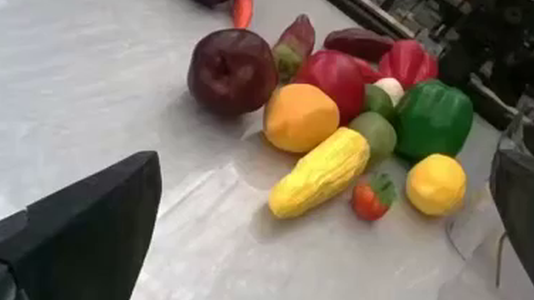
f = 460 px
Query: Left of the end effector or right of it, where's the green pepper at pixel (x=436, y=115)?
Result: Right, as far as I can tell.
Query: how far forward along the gripper's axis is the green pepper at pixel (x=436, y=115) relative to the finger tips
Report lengths in centimeters.
Result: The green pepper at pixel (x=436, y=115) is 30.6 cm ahead.
Query: How much do the fingers need to go left or right to get in line with the dark red apple at pixel (x=230, y=70) in centimeters?
Result: 5.0 cm left.
Query: Check whether the yellow corn at pixel (x=325, y=169) sits less than 18 cm away from the jaw tips.
Result: no
